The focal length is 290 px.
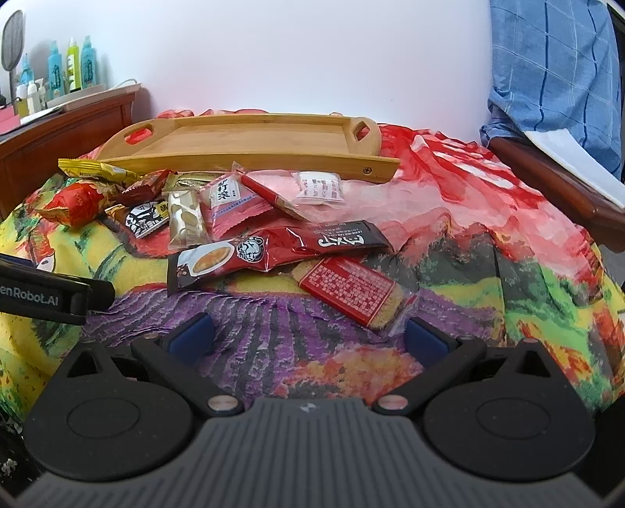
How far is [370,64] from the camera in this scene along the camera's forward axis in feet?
1.997

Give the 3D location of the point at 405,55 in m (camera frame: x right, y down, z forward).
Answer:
(0.240, -0.482, 0.581)

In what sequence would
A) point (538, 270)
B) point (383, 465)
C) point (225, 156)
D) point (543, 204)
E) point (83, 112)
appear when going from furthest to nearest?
point (83, 112) > point (543, 204) > point (225, 156) > point (538, 270) > point (383, 465)

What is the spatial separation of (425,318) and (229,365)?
0.112 metres

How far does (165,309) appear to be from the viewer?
156 millimetres

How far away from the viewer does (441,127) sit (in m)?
0.672

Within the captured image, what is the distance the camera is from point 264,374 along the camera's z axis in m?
0.134

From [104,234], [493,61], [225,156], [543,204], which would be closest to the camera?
[104,234]

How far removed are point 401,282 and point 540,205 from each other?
321 mm

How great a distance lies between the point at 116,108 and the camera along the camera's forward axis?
56.4 cm

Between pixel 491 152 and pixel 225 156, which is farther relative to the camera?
pixel 491 152

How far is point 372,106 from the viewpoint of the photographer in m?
0.671

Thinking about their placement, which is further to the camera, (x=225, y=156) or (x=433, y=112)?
(x=433, y=112)

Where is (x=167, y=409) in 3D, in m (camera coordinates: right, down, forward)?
(-0.030, 0.034, 0.050)

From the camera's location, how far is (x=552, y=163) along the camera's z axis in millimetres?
415

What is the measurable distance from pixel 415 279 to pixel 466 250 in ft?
0.196

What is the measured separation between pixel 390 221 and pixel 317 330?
0.369 ft

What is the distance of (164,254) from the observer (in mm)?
193

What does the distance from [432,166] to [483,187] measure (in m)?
0.074

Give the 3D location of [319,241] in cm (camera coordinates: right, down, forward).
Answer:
(0.7, -0.5, 18.8)

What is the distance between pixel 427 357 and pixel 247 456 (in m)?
0.084

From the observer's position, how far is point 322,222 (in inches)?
8.46

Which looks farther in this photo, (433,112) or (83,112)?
(433,112)
